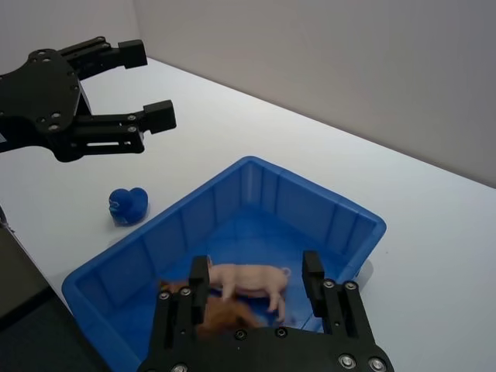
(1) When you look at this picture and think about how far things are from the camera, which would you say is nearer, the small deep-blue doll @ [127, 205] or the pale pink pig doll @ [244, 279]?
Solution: The pale pink pig doll.
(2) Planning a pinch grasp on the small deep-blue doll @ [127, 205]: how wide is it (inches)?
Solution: 1.8 inches.
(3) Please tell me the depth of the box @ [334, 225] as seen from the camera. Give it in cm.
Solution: 33.1 centimetres.
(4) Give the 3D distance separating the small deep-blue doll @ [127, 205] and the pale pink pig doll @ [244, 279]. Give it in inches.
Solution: 6.8 inches.
